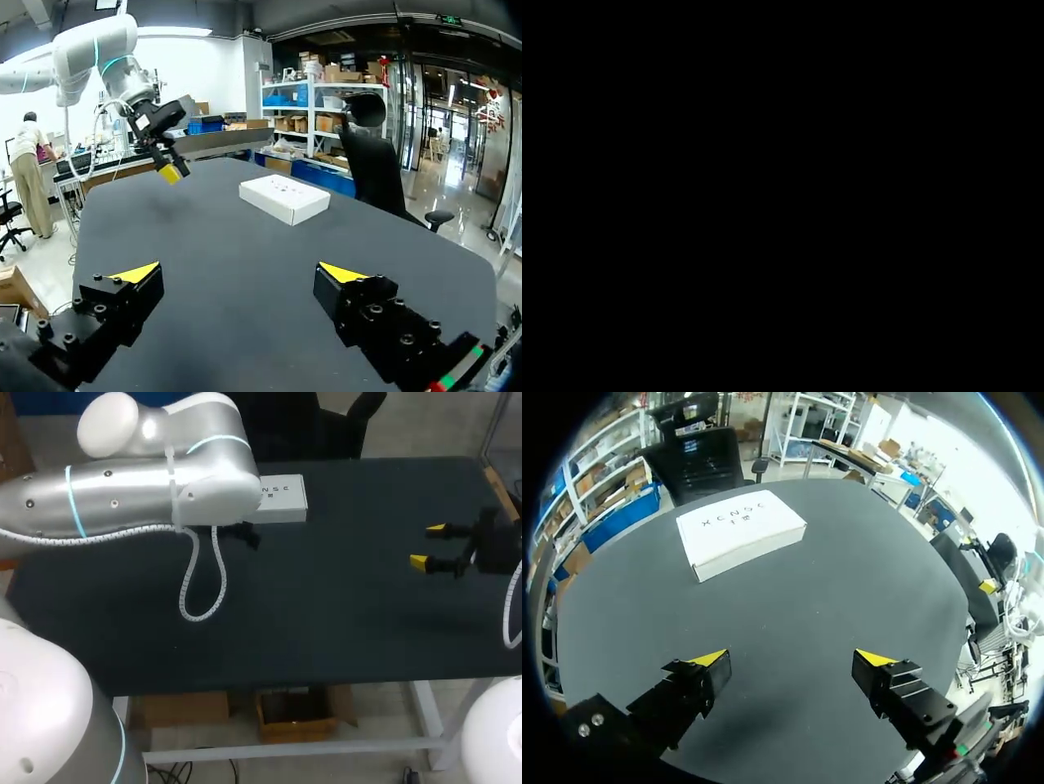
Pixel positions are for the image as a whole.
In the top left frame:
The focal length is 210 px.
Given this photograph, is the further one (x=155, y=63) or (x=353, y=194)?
(x=155, y=63)

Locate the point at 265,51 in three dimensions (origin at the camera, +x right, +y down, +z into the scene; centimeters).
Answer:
(14.9, -287.7, 347.7)

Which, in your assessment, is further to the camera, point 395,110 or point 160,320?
point 395,110

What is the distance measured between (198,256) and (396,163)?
2.465 ft

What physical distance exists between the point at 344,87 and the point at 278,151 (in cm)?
145.8

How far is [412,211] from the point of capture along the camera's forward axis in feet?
6.996

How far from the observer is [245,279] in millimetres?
291

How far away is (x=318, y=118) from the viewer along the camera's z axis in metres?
2.824

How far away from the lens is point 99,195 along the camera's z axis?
1.881 ft

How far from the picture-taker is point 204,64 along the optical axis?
3.157 meters

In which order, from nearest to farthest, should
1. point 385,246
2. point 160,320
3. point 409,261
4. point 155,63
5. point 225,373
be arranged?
1. point 225,373
2. point 160,320
3. point 409,261
4. point 385,246
5. point 155,63

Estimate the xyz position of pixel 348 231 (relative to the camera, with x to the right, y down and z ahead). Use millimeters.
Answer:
(190, 74, 416)

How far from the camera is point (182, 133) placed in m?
2.623

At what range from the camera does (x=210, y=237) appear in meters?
0.392

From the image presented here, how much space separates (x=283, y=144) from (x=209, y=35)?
2517 millimetres

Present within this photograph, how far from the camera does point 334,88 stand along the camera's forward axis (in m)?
2.622

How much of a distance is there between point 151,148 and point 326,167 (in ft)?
8.493
